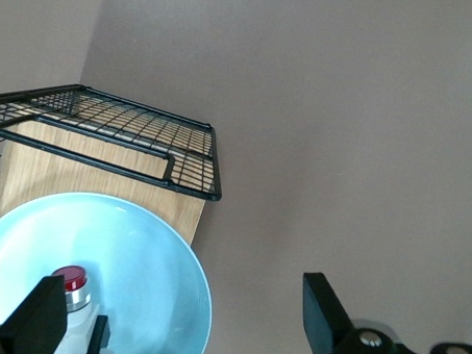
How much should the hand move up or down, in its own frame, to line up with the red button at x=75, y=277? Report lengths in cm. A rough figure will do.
down: 6
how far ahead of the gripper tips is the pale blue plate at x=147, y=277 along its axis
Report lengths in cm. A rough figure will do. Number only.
14
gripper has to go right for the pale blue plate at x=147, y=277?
No.
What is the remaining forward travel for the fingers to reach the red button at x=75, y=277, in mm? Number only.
123
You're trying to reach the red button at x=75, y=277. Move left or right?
left
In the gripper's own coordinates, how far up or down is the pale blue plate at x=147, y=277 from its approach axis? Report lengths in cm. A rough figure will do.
down: 7
